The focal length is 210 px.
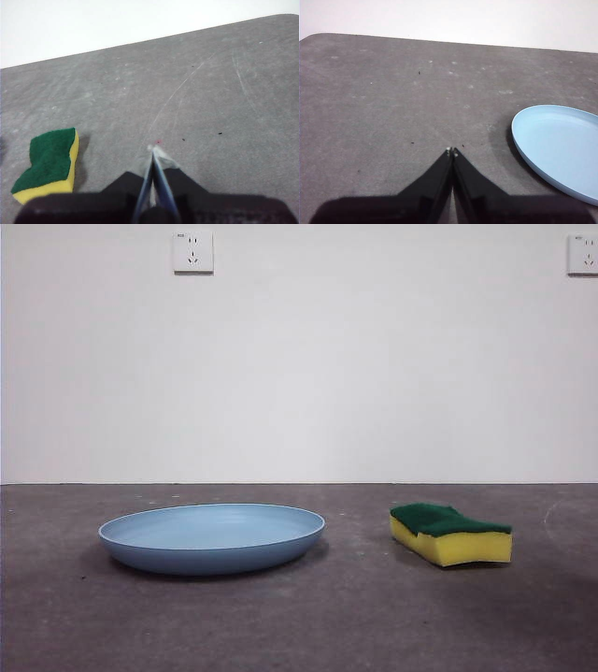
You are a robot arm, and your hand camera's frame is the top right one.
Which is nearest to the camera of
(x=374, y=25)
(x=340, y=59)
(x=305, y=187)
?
(x=305, y=187)

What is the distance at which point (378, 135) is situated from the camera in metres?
0.308

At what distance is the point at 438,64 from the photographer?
57.1 cm

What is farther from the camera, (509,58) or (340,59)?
(509,58)

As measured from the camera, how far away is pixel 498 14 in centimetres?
73.4

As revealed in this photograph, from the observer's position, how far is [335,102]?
0.368 meters

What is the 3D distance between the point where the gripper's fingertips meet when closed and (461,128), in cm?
21.1

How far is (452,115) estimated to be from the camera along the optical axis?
0.374 meters

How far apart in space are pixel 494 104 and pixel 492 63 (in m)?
0.238

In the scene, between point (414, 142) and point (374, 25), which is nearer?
point (414, 142)

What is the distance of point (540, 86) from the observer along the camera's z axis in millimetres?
521

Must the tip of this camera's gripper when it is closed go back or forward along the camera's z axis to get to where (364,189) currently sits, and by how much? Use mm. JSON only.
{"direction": "forward", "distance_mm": 101}

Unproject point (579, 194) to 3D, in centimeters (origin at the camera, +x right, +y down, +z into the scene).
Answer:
(13.8, 9.0, 23.2)

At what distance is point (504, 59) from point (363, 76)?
1.367 ft

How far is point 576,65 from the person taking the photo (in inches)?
26.89

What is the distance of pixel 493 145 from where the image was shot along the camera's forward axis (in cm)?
31.8

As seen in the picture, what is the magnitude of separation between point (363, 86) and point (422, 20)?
40.1 cm

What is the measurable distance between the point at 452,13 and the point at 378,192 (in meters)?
0.649

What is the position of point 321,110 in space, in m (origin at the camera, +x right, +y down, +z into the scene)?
(-0.211, -0.003, 0.345)

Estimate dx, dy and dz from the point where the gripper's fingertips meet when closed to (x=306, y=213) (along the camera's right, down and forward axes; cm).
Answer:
(-14.1, 7.1, 7.2)

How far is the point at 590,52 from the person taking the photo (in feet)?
2.727

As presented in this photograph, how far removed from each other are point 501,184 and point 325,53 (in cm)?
54.5

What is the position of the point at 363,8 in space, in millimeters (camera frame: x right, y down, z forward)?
(-285, -334, 685)

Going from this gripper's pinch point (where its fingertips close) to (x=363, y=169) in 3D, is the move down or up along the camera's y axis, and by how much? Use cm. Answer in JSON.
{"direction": "down", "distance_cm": 4.2}

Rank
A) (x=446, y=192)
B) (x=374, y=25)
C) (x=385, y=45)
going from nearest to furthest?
(x=446, y=192) → (x=385, y=45) → (x=374, y=25)

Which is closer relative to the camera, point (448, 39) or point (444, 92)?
point (444, 92)

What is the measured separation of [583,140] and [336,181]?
14.13 inches
